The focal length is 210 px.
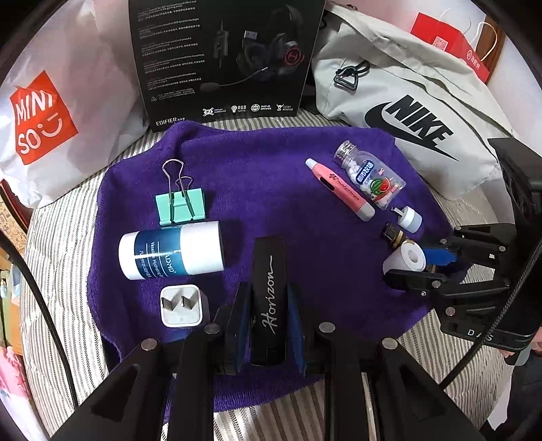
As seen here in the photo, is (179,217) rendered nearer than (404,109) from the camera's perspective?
Yes

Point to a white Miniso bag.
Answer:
[43,118]

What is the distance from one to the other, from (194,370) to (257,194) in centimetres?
16.0

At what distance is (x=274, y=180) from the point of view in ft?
0.658

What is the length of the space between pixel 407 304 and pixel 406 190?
136 mm

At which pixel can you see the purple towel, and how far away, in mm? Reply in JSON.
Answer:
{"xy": [271, 169], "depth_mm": 207}

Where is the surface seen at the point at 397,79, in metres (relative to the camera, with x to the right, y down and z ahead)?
(0.173, -0.208, 0.176)

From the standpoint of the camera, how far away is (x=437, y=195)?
0.242m

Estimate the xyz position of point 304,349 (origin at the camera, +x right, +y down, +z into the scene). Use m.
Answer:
(0.014, 0.044, 0.071)

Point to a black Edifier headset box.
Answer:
(223, 58)

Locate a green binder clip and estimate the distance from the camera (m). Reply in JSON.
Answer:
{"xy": [180, 206], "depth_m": 0.163}

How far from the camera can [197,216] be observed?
0.169 m

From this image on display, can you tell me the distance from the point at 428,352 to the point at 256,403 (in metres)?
0.173

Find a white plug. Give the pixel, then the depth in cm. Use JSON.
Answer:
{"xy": [182, 305], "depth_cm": 11.3}

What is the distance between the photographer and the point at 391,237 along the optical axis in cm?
17.6

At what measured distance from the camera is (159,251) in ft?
0.401

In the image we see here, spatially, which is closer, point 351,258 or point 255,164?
point 351,258

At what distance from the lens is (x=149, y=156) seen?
0.160 meters

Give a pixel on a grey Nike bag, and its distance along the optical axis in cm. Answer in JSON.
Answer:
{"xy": [423, 112], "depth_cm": 17.5}

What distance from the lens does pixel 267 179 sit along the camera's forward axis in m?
0.201

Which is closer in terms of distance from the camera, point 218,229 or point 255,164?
point 218,229

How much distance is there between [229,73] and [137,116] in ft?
0.422

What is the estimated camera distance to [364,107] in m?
0.217
